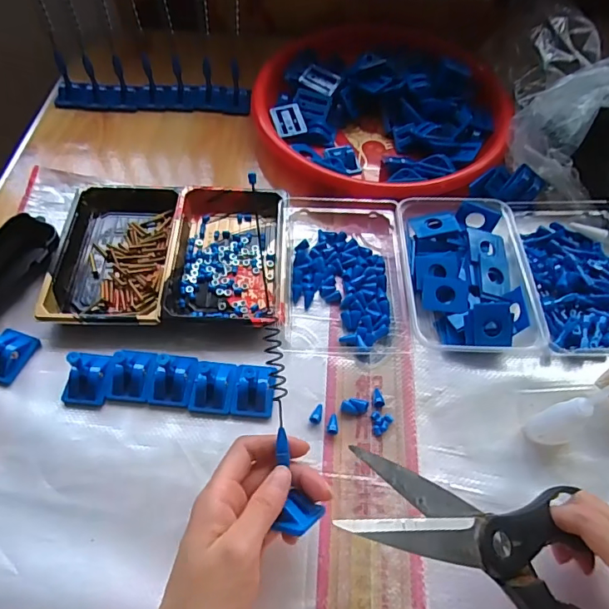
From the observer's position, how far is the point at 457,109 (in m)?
0.566

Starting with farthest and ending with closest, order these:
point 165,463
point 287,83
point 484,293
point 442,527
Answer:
point 287,83 > point 484,293 > point 165,463 > point 442,527

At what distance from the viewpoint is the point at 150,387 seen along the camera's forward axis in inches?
15.34

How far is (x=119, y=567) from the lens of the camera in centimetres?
32.6

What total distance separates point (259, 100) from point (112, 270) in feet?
0.887

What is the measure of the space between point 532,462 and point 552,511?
0.073m

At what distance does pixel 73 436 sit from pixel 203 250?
0.203 meters

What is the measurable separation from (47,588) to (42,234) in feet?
1.006

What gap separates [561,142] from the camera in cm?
49.9

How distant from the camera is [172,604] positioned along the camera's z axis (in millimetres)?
252

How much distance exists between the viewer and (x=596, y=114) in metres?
0.482

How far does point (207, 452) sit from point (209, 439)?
10mm

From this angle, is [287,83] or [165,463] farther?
[287,83]

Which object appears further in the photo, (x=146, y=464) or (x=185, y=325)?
(x=185, y=325)

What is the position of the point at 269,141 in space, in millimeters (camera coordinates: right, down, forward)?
(-38, -181, 524)

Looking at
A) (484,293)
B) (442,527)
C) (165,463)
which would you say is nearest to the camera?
(442,527)

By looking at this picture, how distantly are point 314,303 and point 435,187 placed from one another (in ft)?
0.599

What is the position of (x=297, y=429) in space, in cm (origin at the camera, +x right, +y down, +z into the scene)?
(-0.6, 10.2, 38.4)

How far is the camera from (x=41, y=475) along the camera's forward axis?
0.357 m

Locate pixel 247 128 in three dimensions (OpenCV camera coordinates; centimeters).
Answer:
(-7.1, -21.9, 58.6)

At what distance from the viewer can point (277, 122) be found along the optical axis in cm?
55.9

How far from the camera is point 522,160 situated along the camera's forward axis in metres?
0.530

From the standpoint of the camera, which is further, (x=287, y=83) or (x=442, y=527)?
(x=287, y=83)
